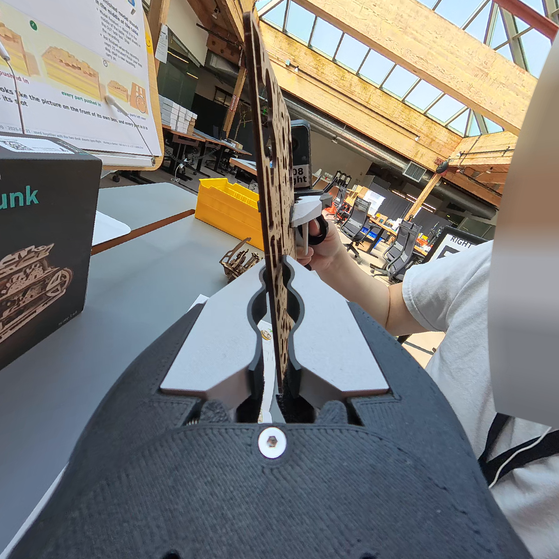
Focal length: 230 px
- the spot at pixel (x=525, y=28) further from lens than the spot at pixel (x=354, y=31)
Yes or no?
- Yes.
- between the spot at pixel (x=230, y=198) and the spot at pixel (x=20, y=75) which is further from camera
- The spot at pixel (x=230, y=198) is more distant.
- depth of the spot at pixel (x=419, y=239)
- The spot at pixel (x=419, y=239) sits about 396.2 cm away.
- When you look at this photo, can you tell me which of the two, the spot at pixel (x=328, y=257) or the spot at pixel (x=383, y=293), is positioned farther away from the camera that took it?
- The spot at pixel (x=383, y=293) is more distant.
